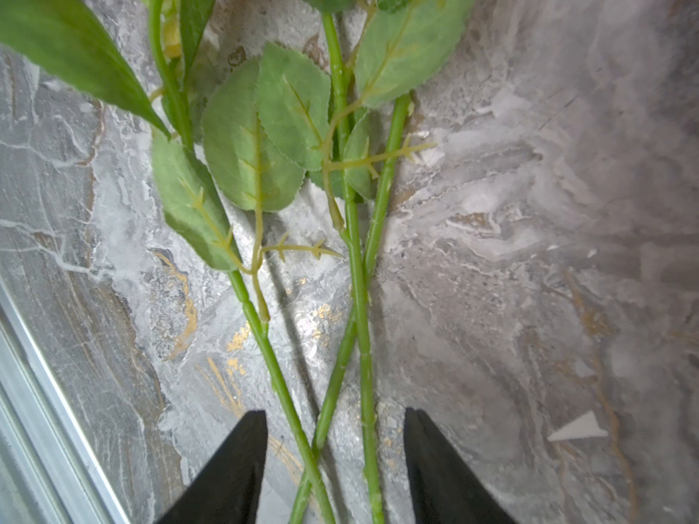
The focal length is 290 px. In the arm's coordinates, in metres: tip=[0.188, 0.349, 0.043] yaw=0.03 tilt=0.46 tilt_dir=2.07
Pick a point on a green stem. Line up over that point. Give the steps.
Green stem: at (277, 379)
Where the gripper would land: (355, 380)
Gap right in the image ≈ -0.030 m
Gap up in the image ≈ 0.002 m
Image right, in the arm's axes = (cos(yaw), sin(yaw)) = (cos(0.03), sin(0.03)) = (1.000, 0.030)
Image up, in the arm's axes = (-sin(yaw), cos(yaw)) = (-0.030, 1.000)
Move = gap right × image right + gap up × image up = -0.030 × (1.000, 0.030) + 0.002 × (-0.030, 1.000) = (-0.030, 0.001) m
Goal = tip + move = (0.188, 0.349) + (-0.030, 0.001) = (0.158, 0.350) m
Length of the move = √((-0.030)² + 0.001²) = 0.030 m
Lined up to begin with (within 0.02 m)? 0.030 ≥ 0.02, so no
